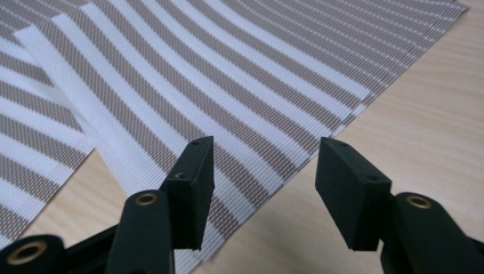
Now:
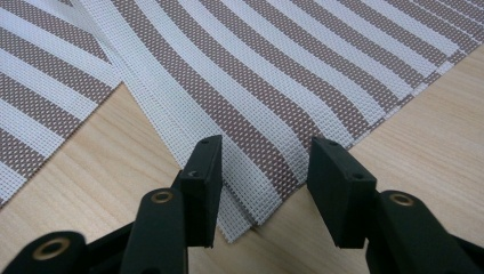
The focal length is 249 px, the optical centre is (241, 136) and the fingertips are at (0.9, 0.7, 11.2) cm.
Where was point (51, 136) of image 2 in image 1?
[34, 202]
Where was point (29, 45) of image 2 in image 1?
[17, 123]
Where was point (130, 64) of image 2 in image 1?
[101, 132]
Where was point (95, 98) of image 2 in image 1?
[71, 165]
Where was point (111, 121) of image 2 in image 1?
[85, 183]
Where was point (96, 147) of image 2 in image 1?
[73, 208]
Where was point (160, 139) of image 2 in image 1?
[124, 195]
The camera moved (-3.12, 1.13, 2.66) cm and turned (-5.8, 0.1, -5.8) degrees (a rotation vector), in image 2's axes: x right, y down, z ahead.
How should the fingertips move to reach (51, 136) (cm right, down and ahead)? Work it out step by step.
Same point in image 1: (34, 202)
Lens distortion: small
Corrected for the turn = (34, 202) rotated by (5.8, -0.1, 5.8) degrees = (33, 155)
Disparity in y = 155 - 136 = 19 px
Pixels from centre = 155 - 136 = 19 px
Depth = (focal length * move down - pixels from centre * move ahead) / disparity = (249 * 1.13 - 19 * 2.66) / 19 = (281.37 - 50.54) / 19 = 230.83 / 19 = 12.1 cm
Right of the camera = (x - centre x) * depth / focal length = (51 - 241) * 12.1 / 249 = -9.2 cm
Down from the camera = (y - centre y) * depth / focal length = (136 - 136) * 12.1 / 249 = 0.0 cm
Offset = (right, down, depth) - fingertips = (-9.2, 0.0, 12.1) - (0.9, 0.7, 11.2) = (-10.1, -0.7, 0.9) cm
Between the fingers? no
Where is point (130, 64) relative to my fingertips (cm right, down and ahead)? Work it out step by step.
Same point in image 1: (101, 132)
Lens distortion: small
Corrected for the turn = (101, 132) rotated by (5.8, -0.1, 5.8) degrees = (101, 92)
Disparity in x = 101 - 130 = -29 px
Pixels from centre = 101 - 241 = -140 px
Depth = (focal length * move right - pixels from centre * move ahead) / disparity = (249 * (-3.12) - (-140) * 2.66) / (-29) = (-776.88 - (-372.4)) / (-29) = -404.48 / (-29) = 13.9 cm
Right of the camera = (x - centre x) * depth / focal length = (130 - 241) * 13.9 / 249 = -6.2 cm
Down from the camera = (y - centre y) * depth / focal length = (64 - 136) * 13.9 / 249 = -4.0 cm
Offset = (right, down, depth) - fingertips = (-6.2, -4.0, 13.9) - (0.9, 0.7, 11.2) = (-7.1, -4.7, 2.7) cm
Between the fingers? no
